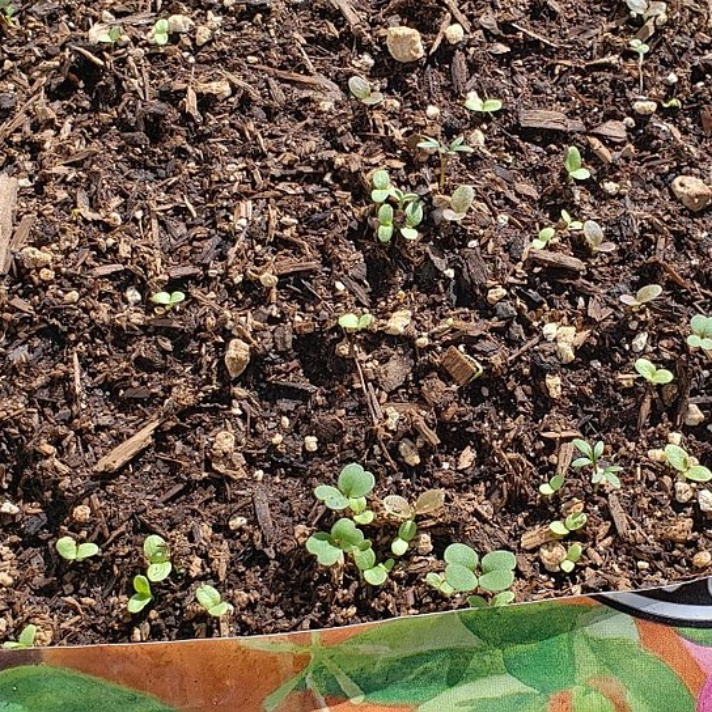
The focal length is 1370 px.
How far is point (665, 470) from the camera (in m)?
0.366
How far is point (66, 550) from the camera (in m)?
0.342
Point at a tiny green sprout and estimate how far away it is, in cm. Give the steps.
Position in the image: (477, 576)
Opposite edges: (424, 576), (513, 580)
Size in the image = √((513 - 424)² + (580 - 576)²) = 89 px
True size ≈ 2.2 cm
Distance = focal length · true size / size in the image = 1370 · 2.2 / 89 = 33.9 cm
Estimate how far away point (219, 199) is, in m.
0.394
